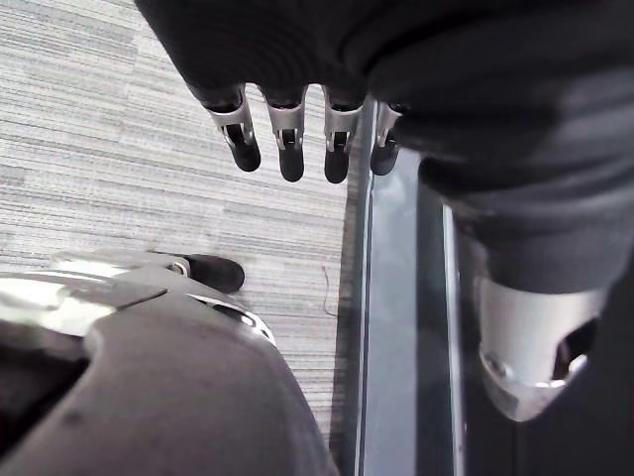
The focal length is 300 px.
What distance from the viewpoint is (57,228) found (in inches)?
19.78

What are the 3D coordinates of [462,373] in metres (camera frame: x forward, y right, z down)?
(0.557, 0.248, 0.231)

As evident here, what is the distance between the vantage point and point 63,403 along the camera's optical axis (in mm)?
80

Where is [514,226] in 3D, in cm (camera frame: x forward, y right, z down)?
(6.3, 3.9, -0.4)

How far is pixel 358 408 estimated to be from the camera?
49.3 cm

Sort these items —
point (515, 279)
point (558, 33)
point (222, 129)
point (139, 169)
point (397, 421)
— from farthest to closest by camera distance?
point (139, 169)
point (397, 421)
point (222, 129)
point (515, 279)
point (558, 33)

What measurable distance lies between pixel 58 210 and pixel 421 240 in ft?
2.083

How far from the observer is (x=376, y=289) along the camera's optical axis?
21.13 inches

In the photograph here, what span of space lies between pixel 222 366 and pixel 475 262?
0.311 ft

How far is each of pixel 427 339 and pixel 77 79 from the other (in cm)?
77.8

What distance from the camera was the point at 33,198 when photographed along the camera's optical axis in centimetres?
49.6

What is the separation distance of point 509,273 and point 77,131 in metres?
0.691

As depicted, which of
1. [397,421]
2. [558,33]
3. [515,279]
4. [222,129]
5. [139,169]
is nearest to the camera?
[558,33]

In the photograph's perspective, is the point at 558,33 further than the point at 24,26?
No

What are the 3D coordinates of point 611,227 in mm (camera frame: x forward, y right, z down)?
(59, 55, -4)

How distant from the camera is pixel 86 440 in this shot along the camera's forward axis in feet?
0.234

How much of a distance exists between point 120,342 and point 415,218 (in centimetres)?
54.2

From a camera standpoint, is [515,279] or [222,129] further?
[222,129]

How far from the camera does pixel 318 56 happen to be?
0.072 meters

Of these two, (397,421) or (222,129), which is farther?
(397,421)

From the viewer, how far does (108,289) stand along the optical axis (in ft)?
0.539

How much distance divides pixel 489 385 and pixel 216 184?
0.591 meters

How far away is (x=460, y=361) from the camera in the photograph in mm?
561
